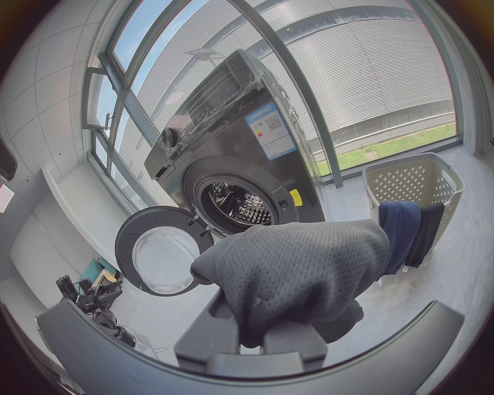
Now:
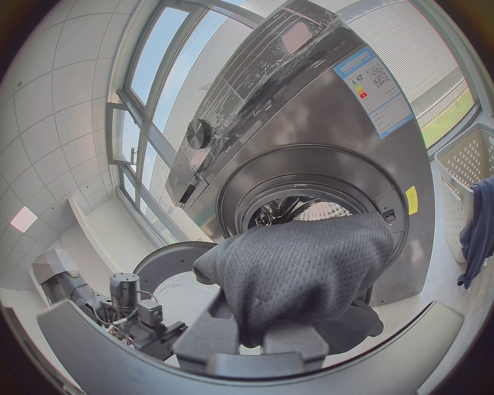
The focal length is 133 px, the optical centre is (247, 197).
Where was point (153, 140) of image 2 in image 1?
[129, 107]
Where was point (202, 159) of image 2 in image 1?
[172, 153]
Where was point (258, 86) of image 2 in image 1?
[203, 122]
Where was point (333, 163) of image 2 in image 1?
[244, 169]
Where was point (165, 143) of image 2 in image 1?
[140, 109]
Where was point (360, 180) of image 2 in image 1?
[261, 181]
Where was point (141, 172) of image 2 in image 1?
[114, 137]
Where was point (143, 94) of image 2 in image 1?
[125, 59]
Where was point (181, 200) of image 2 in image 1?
[156, 175]
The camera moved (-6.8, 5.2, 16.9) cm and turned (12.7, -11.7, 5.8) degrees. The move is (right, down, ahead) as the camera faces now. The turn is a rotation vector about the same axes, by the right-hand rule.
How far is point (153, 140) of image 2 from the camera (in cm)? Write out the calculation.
Same point in image 1: (129, 107)
Lens distortion: too large to triangulate
Depth ~ 132.0 cm
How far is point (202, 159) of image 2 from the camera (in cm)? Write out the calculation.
Same point in image 1: (172, 153)
Lens distortion: too large to triangulate
Depth ~ 26.4 cm
